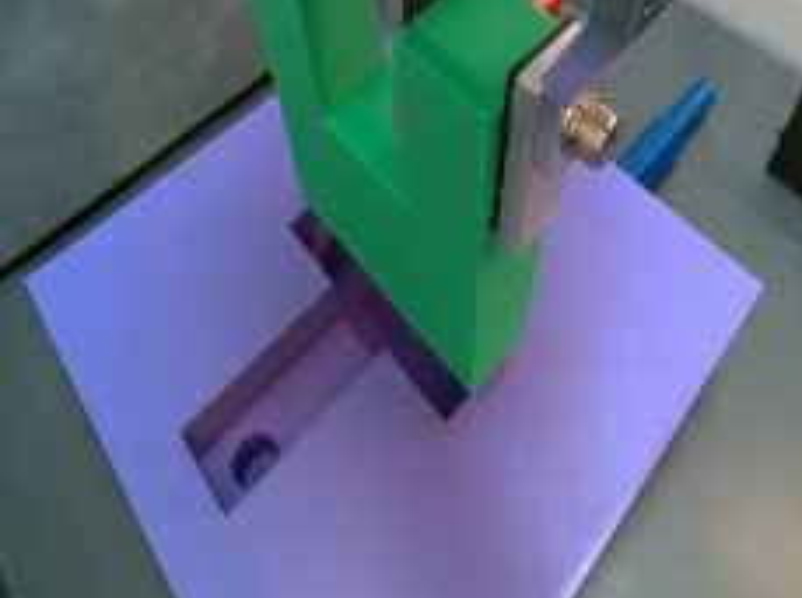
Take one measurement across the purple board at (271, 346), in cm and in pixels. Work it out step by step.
True span ≈ 23.9 cm
Edge pixels: (91, 235), (600, 550)
Span in the image = √((600 - 91)² + (550 - 235)²) = 599 px
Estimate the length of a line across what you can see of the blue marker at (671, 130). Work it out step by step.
True span ≈ 2.1 cm
Edge pixels: (659, 120), (686, 142)
Span in the image = √((686 - 659)² + (142 - 120)²) = 35 px
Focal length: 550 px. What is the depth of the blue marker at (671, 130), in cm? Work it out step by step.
Distance = focal length × true span / span in the image = 550 × 2.1 / 35 = 33.0 cm
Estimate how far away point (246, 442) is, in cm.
22.9
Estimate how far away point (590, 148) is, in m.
0.11
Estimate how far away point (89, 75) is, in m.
0.32
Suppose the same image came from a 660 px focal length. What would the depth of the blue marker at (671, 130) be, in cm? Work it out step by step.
Distance = focal length × true span / span in the image = 660 × 2.1 / 35 = 39.6 cm
